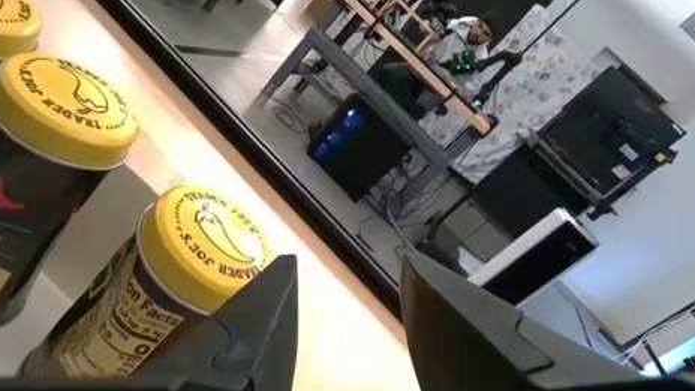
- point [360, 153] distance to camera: 3.20 m
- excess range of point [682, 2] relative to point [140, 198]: 3.42 m
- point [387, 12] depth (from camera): 3.19 m
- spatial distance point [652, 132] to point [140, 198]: 3.34 m
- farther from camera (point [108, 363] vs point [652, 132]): Point [652, 132]
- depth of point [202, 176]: 0.40 m
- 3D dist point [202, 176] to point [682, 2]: 4.30 m
